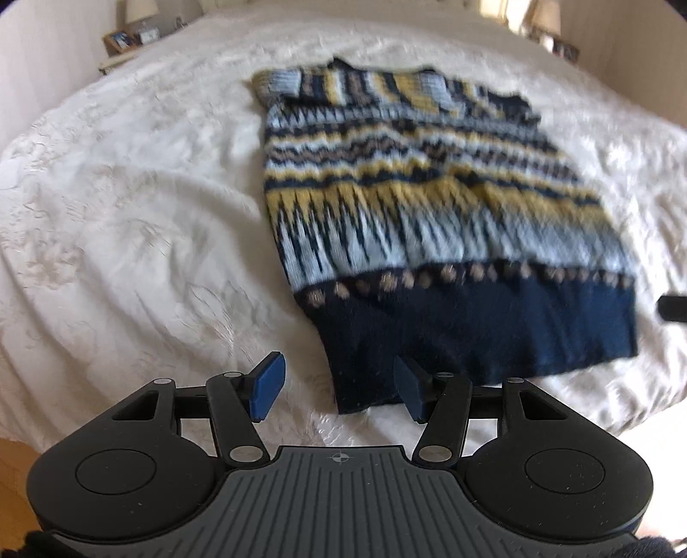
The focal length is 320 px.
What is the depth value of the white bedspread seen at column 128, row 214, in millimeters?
Somewhere near 224 mm.
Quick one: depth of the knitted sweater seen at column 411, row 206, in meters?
Looks like 0.226 m.
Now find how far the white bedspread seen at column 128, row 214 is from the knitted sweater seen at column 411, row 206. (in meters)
About 0.234 m, straight-line.
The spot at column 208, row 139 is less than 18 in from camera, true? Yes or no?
Yes.
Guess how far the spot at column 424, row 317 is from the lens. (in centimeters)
That's 18.9 cm.
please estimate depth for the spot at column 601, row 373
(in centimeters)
The camera is 18.3 cm from the spot at column 601, row 373.
